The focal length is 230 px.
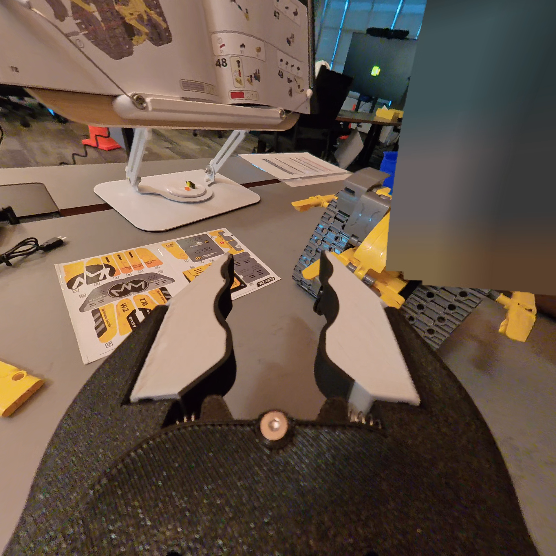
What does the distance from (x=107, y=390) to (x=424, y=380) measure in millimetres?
87

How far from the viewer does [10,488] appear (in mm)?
119

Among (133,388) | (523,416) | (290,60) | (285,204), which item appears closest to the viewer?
(133,388)

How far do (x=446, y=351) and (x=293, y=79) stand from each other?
1.329 ft

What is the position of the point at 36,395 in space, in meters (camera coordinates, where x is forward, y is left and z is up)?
(0.150, 0.155, -0.076)

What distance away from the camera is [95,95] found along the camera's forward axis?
197 mm

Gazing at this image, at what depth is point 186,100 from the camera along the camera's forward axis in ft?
0.785

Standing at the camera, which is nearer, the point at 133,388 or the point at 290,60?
the point at 133,388

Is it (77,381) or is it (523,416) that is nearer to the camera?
(77,381)

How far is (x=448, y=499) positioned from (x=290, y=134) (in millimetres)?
2449

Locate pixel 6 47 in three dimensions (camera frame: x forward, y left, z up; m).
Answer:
(0.158, 0.184, 0.157)

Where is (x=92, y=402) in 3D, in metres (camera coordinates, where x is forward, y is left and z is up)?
(0.060, 0.048, -0.032)

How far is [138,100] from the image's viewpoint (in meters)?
0.206

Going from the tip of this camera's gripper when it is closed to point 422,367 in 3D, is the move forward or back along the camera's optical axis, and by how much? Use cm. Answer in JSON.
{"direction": "back", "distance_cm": 8.3}

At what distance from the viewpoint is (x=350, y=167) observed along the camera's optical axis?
3.647 meters

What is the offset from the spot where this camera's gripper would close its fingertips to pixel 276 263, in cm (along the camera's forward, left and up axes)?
(14.9, 0.2, 0.4)

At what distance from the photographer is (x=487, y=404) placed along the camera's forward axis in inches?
8.01

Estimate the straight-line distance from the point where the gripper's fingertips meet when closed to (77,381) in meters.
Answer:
0.162

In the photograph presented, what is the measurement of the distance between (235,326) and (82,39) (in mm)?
259

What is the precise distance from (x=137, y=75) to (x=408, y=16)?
779.9 centimetres

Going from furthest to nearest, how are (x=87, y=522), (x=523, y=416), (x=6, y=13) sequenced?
(x=523, y=416) → (x=6, y=13) → (x=87, y=522)

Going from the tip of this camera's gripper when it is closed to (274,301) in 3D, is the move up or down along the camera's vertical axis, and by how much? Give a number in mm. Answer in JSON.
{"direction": "down", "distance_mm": 40}

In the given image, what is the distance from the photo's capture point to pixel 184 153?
2.820m

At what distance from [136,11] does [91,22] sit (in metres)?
0.041

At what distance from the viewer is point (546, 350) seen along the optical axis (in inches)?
10.61

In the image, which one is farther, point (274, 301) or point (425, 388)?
point (274, 301)

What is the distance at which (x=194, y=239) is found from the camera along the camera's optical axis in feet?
1.009
